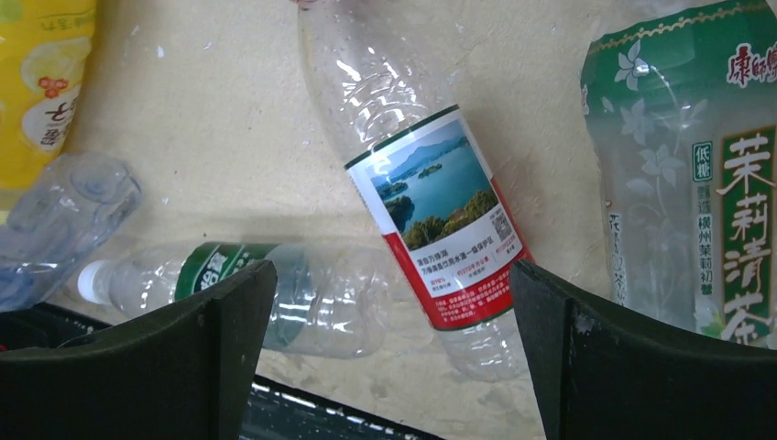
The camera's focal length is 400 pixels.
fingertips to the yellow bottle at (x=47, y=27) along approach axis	0.140 m
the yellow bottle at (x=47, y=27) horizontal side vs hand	left
